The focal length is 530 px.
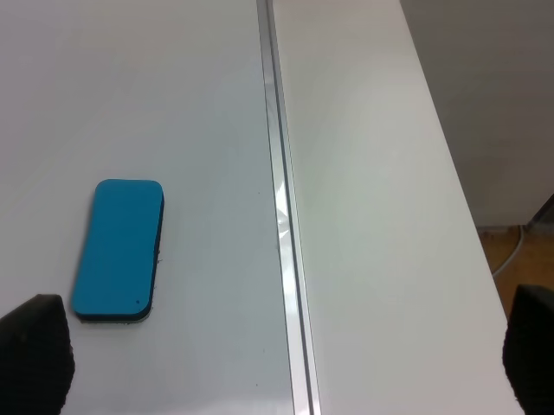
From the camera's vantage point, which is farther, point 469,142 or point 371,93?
point 469,142

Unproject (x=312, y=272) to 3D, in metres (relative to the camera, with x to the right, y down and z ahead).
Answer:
(0.026, 0.050, 0.409)

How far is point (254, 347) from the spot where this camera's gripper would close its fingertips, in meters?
0.256

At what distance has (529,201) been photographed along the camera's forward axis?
4.382ft

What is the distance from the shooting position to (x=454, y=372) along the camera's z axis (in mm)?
374

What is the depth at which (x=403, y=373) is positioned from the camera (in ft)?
1.209

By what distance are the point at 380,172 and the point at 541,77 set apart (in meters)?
0.704

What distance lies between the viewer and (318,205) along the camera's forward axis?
449 millimetres

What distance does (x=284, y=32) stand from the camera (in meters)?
0.585

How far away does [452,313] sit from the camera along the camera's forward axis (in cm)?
40.3

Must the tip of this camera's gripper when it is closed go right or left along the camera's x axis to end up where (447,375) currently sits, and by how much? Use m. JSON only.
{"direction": "right", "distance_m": 0.115}

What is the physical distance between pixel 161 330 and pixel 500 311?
0.256m

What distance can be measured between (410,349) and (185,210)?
0.203m

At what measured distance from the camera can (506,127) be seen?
111.7 centimetres

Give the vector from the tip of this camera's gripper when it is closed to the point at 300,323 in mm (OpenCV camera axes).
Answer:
(13, 54, 262)

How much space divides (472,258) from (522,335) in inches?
13.33

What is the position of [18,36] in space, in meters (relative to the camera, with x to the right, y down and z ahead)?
(-0.260, -0.172, 0.532)

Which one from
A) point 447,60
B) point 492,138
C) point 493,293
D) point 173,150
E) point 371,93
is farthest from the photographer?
point 492,138

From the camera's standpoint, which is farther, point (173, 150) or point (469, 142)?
point (469, 142)

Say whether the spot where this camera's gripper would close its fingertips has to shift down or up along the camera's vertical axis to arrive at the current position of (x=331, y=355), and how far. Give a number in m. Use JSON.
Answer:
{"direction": "down", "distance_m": 0.073}

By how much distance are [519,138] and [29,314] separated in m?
1.198

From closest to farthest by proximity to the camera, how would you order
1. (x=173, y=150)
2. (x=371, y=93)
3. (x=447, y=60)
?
(x=173, y=150)
(x=371, y=93)
(x=447, y=60)

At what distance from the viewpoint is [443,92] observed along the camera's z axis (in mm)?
1027

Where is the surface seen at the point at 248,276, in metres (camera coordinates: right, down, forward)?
(-0.023, 0.052, 0.400)

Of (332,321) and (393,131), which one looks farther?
(393,131)

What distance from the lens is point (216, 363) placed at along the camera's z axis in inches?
14.03

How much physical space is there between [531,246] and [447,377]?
48.00 inches
